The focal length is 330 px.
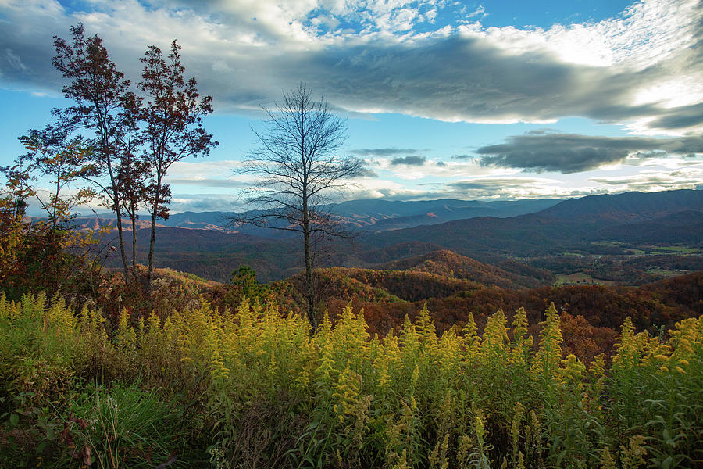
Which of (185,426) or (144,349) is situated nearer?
(185,426)

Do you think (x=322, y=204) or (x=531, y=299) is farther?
(x=531, y=299)

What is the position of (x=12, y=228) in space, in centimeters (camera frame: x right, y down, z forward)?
(-1009, -17, 987)

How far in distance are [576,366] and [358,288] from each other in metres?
39.3

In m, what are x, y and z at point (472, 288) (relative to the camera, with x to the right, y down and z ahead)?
(19.72, 8.69, 53.88)

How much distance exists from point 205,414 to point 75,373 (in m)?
2.49

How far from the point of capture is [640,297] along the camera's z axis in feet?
78.7

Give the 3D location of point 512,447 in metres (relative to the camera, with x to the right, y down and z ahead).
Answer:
(1.61, 2.13, 3.32)

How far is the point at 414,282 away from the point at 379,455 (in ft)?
181

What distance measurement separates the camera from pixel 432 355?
157 inches

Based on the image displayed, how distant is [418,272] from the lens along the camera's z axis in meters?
68.9

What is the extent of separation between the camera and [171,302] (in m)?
11.0

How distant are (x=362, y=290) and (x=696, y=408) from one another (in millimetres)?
39658

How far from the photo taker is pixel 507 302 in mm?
24781

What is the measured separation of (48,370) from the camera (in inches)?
163

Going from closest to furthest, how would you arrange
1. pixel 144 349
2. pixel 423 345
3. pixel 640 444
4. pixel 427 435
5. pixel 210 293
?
pixel 640 444, pixel 427 435, pixel 423 345, pixel 144 349, pixel 210 293

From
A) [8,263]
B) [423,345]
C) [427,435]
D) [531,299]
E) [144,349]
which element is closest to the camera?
[427,435]

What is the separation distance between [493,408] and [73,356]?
5.51 meters

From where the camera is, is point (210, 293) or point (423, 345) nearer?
point (423, 345)

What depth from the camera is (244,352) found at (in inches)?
157

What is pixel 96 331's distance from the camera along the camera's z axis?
5.52m

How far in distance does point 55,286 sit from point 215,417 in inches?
392

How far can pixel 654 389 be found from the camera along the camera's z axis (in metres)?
2.93
